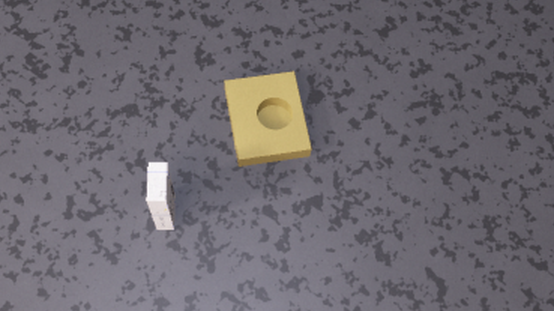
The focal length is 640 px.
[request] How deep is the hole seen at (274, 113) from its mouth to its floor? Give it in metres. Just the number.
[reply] 0.012
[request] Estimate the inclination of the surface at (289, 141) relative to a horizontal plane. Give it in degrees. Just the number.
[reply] 0
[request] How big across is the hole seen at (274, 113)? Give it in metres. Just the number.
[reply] 0.026
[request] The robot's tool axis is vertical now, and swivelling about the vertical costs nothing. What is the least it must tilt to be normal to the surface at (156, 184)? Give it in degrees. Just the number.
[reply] 0
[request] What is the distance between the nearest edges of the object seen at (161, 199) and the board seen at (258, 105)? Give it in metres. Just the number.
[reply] 0.049
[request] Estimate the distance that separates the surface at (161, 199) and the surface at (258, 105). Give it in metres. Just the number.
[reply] 0.118
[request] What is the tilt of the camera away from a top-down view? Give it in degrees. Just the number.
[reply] 24
